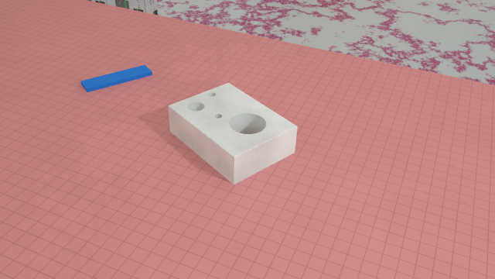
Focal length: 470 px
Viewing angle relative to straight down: 54°
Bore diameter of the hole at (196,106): 17 millimeters
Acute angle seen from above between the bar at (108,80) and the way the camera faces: 55°
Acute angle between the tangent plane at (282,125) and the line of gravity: 90°
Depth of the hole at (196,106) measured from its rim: 7 millimeters
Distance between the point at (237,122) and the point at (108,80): 196 millimeters
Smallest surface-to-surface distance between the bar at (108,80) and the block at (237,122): 119 millimeters
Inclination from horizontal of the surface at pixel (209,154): 90°
